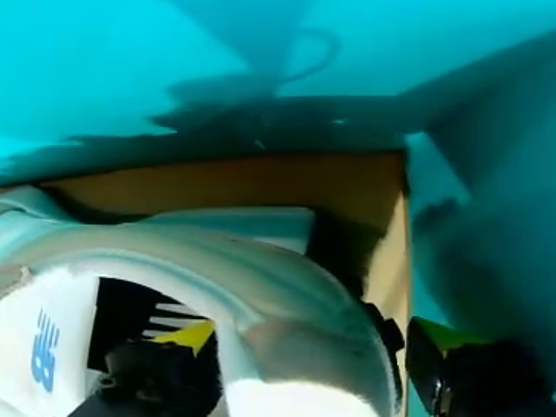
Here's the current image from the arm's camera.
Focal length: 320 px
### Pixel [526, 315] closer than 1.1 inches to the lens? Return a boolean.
false

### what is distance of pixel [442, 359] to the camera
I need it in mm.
71 millimetres

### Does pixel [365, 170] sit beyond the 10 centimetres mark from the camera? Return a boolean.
true

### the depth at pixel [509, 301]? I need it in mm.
71 millimetres

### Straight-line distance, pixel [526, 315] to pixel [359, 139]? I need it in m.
0.094 metres

